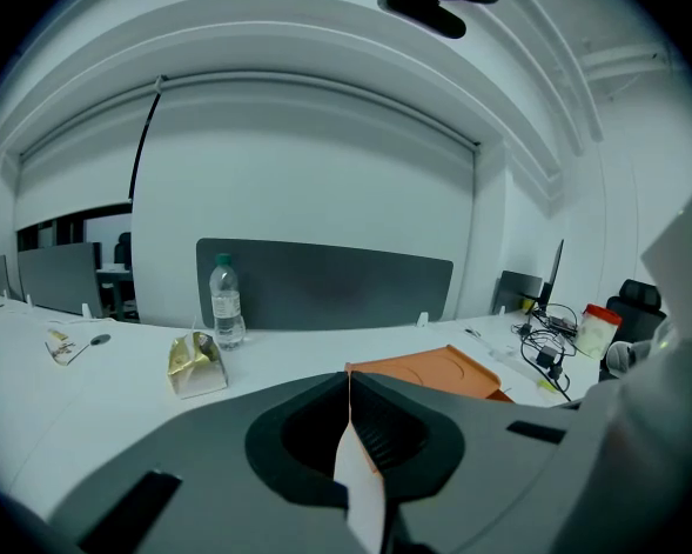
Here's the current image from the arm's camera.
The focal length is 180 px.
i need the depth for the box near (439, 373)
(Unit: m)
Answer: About 0.277 meters.
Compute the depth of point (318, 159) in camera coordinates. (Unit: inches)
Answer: Its depth is about 26.6 inches.
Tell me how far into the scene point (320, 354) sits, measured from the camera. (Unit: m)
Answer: About 0.419 meters from the camera.
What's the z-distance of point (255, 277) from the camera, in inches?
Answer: Its depth is about 17.1 inches.
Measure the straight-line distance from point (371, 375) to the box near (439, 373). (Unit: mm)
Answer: approx 269 millimeters
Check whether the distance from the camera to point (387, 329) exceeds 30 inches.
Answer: Nope.
